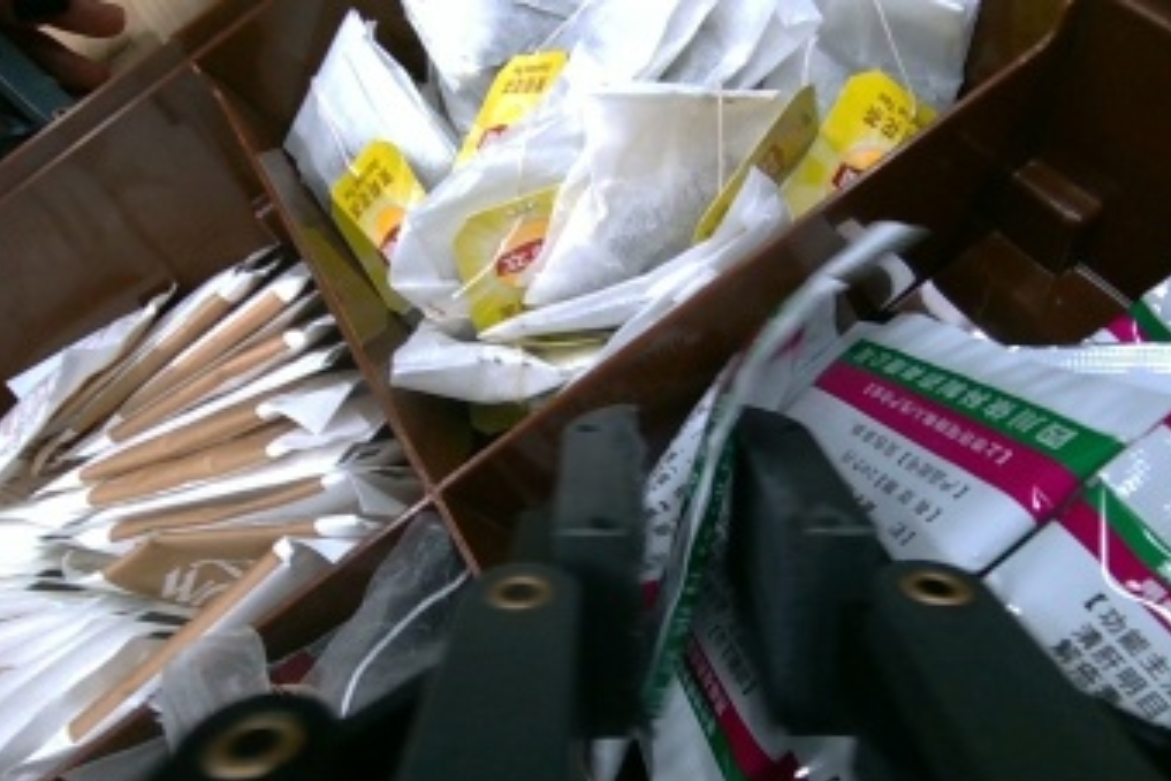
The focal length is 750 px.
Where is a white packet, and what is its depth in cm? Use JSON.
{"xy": [647, 181], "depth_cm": 13.3}
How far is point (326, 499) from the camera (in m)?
0.121
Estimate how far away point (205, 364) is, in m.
0.161
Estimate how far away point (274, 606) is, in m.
0.116
